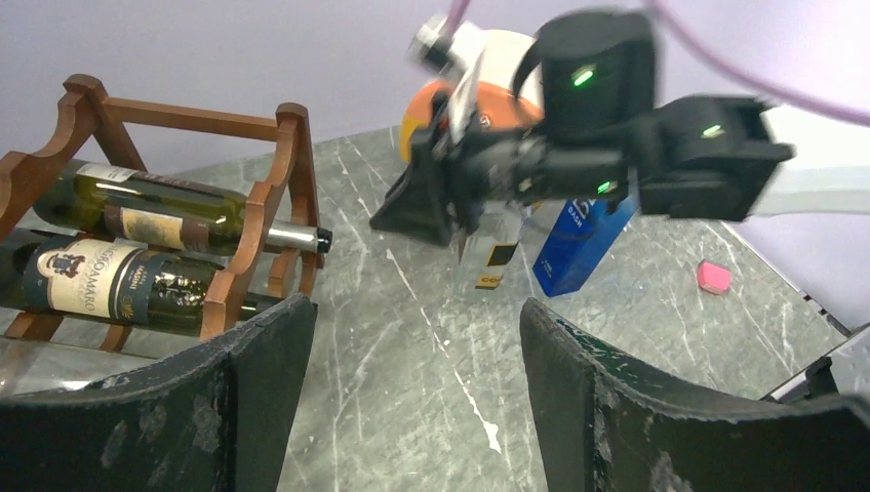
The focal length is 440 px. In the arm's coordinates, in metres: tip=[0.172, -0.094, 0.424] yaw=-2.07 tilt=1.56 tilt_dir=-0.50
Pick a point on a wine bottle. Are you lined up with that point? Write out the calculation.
Wine bottle: at (88, 279)
Spot straight below the gripper: below the image
Gap right in the image ≈ -0.267 m
Gap up in the image ≈ 0.135 m
Image right, in the arm's axes = (cos(yaw), sin(yaw)) = (cos(-2.07), sin(-2.07)) = (-0.479, -0.878)
Image up, in the arm's axes = (-sin(yaw), cos(yaw)) = (0.878, -0.479)
Move = gap right · image right + gap up · image up = -0.267 · (-0.479, -0.878) + 0.135 · (0.878, -0.479) = (0.246, 0.170) m
Goal = tip + move = (0.172, -0.094) + (0.246, 0.170) = (0.418, 0.076) m
Distance to move = √(0.246² + 0.170²) = 0.299 m
Lined up (within 0.02 m)? 0.299 ≥ 0.02, so no
